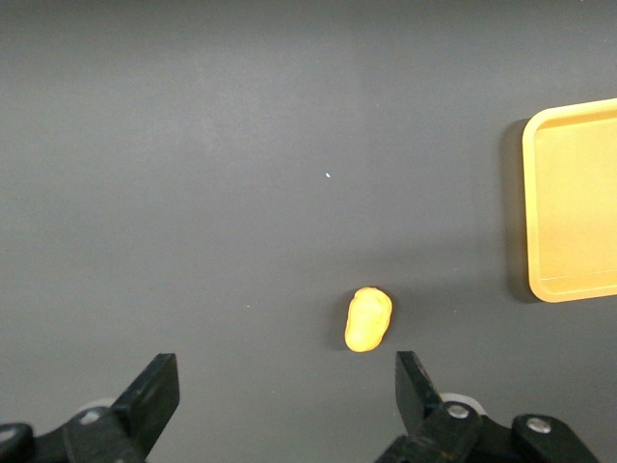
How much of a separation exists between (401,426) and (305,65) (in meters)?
0.564

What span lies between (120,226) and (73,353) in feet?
0.736

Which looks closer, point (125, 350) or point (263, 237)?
point (263, 237)

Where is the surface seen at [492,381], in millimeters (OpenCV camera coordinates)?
(281, 227, 576)

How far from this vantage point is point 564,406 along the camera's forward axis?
1.906 ft

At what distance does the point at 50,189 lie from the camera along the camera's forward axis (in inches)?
21.10

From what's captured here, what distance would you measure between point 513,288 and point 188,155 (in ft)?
1.668

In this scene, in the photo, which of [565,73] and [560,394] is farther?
[560,394]

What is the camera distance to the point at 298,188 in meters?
0.529

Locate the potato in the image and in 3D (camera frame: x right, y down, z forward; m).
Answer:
(368, 319), at (0.078, 0.115, 0.511)

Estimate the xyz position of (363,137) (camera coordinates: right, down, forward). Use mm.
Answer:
(72, -135, 514)

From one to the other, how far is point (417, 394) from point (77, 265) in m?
0.583

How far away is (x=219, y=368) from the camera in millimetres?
582

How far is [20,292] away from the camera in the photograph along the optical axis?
1.855ft

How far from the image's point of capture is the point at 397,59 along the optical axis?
1.626 ft

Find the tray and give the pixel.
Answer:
(530, 194)

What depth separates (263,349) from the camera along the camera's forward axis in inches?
22.62

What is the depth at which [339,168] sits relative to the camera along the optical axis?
0.523m
